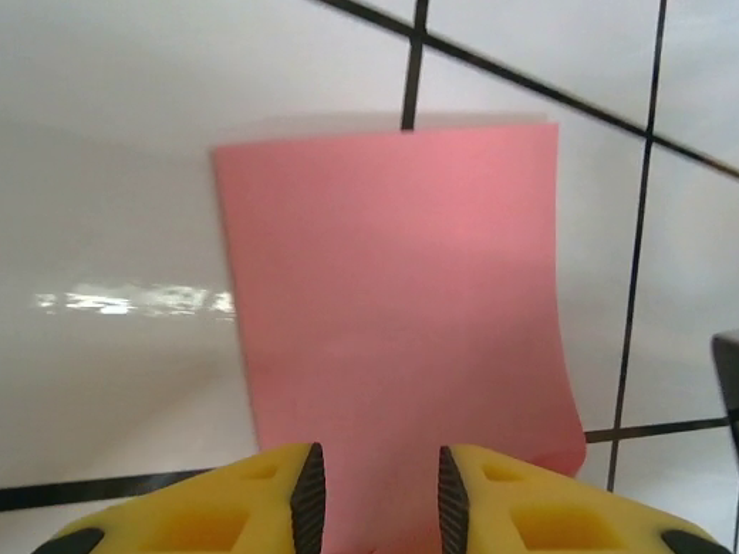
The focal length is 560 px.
Q: Is distance camera to the surface at (226,2) smaller than 42mm? Answer in JSON.
A: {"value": false}
Q: Please tell me the depth of the surface at (466,70) as seen from the camera. Give it in mm. Answer in JSON.
A: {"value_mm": 140}
Q: how far away is the surface at (41,374) from the camera in this shot
Give it in mm. Answer in JSON.
A: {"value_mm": 93}
Q: Need depth of the surface at (121,202) from the camera. Give it in mm. Answer in JSON.
A: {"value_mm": 98}
Q: Let me know the depth of the surface at (267,53). Give it in mm. Answer in JSON.
A: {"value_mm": 111}
Q: Is the distance from the camera to the surface at (100,210) greater than the distance to the surface at (536,441)? Answer in JSON.
A: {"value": false}
Q: Determine the distance from the surface at (100,210) to the surface at (121,202). Give it in mm. Answer in JSON.
A: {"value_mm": 4}
